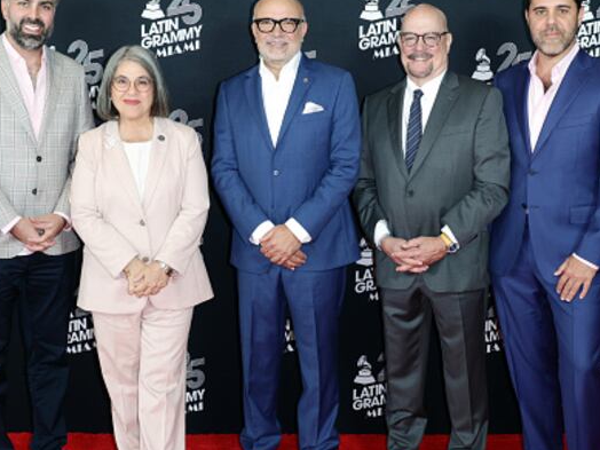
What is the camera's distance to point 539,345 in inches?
134

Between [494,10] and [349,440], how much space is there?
2170 millimetres

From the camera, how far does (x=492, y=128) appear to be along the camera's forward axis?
3.30 m

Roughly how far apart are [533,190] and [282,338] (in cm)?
122

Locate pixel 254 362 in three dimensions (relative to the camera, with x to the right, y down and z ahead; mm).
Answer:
(-193, 585, 3582)

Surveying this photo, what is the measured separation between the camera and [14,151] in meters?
3.34

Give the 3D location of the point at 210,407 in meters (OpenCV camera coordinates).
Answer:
(-0.46, 0.93, 4.28)

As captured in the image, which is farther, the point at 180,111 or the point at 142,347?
the point at 180,111

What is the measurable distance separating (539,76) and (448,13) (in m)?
0.78

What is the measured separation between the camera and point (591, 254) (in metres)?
3.08

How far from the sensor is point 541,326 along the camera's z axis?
3.38m

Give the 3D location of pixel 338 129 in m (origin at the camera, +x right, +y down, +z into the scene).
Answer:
(0.15, -0.38, 3.41)

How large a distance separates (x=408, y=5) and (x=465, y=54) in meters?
0.35

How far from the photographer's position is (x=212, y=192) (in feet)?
13.5

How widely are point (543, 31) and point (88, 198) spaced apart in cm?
184

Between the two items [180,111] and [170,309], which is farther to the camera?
[180,111]

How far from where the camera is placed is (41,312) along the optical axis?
11.6 ft

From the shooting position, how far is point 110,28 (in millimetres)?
3984

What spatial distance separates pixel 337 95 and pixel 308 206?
47 centimetres

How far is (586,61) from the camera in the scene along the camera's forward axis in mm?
3199
